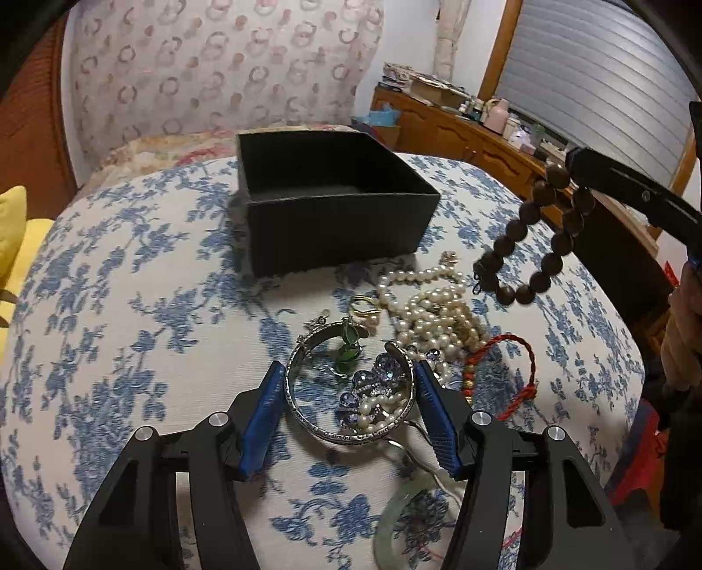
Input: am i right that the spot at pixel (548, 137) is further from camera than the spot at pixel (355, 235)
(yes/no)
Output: Yes.
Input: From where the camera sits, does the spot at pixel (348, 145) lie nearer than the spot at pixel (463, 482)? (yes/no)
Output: No.
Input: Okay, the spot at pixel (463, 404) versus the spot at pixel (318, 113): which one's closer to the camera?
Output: The spot at pixel (463, 404).
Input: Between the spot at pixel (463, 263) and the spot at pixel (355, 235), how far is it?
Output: Approx. 0.108 m.
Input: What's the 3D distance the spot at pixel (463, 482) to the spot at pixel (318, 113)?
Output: Approx. 2.291 m.
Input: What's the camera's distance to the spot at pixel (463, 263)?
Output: Approx. 0.221 m.
